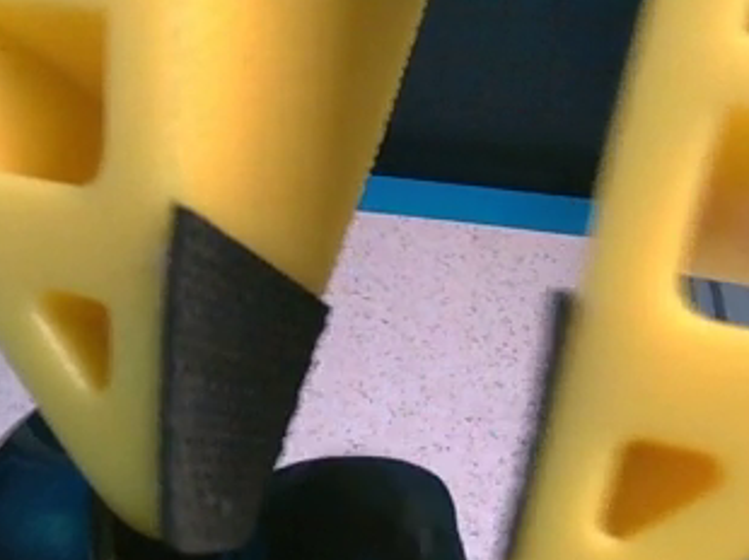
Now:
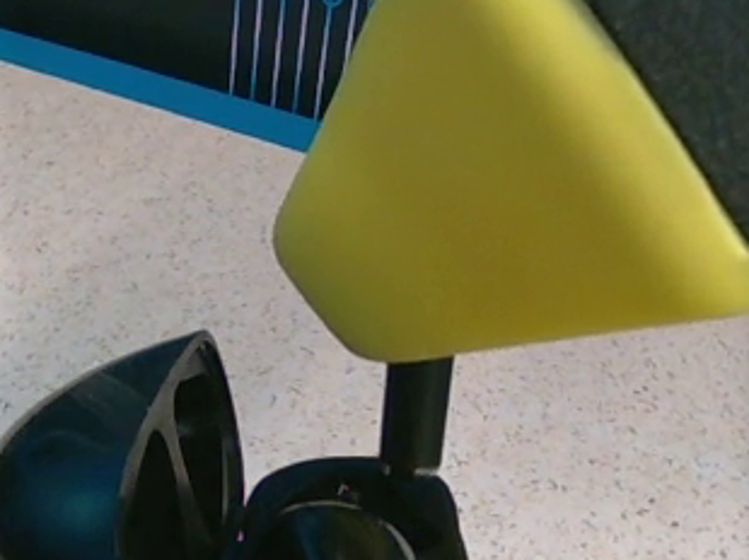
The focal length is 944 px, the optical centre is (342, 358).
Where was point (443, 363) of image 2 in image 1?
moved
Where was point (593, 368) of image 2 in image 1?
[458, 336]
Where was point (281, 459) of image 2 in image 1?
hidden
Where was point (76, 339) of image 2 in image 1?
out of view
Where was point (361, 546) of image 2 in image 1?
on the gripper
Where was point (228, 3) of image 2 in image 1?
hidden
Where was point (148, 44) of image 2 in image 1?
hidden
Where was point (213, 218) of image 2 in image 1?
hidden
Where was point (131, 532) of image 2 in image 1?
on the gripper
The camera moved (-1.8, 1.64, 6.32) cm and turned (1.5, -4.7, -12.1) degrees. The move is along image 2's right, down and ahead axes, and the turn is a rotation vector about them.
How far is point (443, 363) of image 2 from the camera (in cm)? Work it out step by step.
In image 1: it moved, so can't triangulate
Estimated depth ≈ 8.7 cm
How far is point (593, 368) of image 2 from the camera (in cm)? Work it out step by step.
In image 1: (458, 336)
Lens distortion: small
Without the rotation = (458, 336) rotated by (-1.5, 4.7, 12.1) degrees = (536, 394)
Disparity in x = 536 - 593 = -57 px
Pixels from centre = 536 - 342 = 194 px
Depth = (focal length * move right - pixels from centre * move ahead) / disparity = (944 * (-1.8) - 194 * 6.32) / (-57) = (-1699.2 - 1226.08) / (-57) = -2925.28 / (-57) = 51.3 cm
